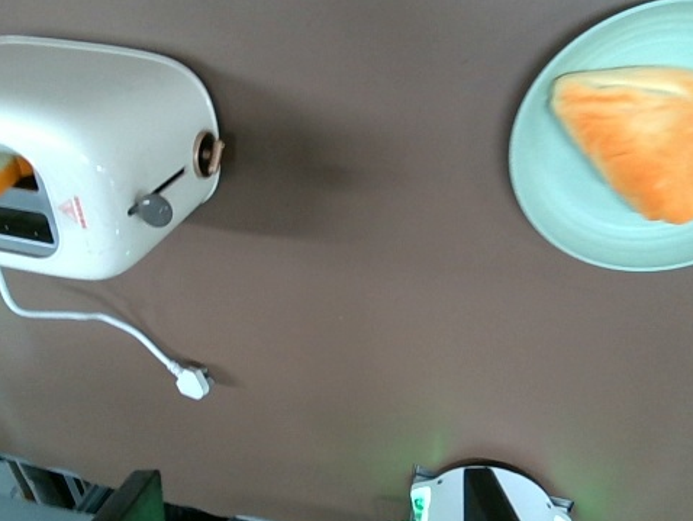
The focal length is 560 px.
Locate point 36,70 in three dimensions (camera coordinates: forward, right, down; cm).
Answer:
(40.3, -22.2, -13.6)

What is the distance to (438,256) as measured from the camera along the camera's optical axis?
0.504m

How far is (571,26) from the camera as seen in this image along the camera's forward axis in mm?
382

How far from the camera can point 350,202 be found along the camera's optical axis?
1.635 feet

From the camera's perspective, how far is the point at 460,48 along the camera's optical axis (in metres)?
0.407

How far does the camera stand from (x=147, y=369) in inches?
27.43

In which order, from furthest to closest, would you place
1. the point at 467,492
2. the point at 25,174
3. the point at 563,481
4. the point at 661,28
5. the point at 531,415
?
the point at 563,481
the point at 531,415
the point at 25,174
the point at 661,28
the point at 467,492

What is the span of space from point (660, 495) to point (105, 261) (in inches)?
23.83

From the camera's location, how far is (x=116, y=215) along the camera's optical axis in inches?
14.59

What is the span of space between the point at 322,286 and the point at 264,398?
0.640ft

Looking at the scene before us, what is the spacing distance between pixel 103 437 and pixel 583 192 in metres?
0.727

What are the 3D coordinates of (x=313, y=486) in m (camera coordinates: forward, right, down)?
(0.743, -0.044, 0.305)

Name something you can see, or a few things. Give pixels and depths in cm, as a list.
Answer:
- toaster button (212,151): 46.3 cm

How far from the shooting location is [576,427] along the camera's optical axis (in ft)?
1.873

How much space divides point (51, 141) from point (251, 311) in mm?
295

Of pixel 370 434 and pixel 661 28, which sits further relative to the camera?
pixel 370 434

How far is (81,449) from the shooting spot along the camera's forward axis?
84.2 cm

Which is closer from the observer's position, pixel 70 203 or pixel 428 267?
pixel 70 203
